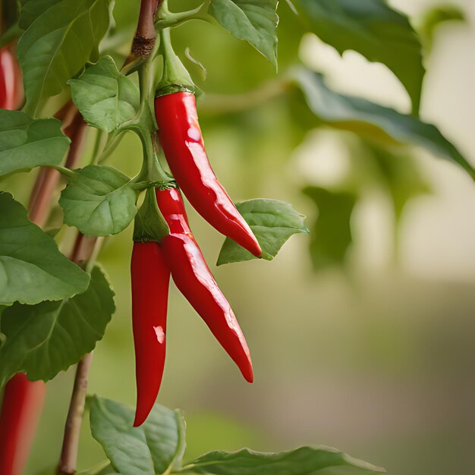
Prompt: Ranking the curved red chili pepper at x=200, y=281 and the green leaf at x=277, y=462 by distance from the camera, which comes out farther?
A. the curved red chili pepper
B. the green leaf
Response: B

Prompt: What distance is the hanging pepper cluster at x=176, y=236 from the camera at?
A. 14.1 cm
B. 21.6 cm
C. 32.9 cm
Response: C

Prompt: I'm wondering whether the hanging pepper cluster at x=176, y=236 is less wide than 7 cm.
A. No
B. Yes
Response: B

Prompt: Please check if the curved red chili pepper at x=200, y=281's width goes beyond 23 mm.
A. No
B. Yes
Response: A

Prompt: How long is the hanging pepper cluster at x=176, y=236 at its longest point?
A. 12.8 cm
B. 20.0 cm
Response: A

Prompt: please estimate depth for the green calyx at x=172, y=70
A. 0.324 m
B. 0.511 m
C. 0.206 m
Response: A

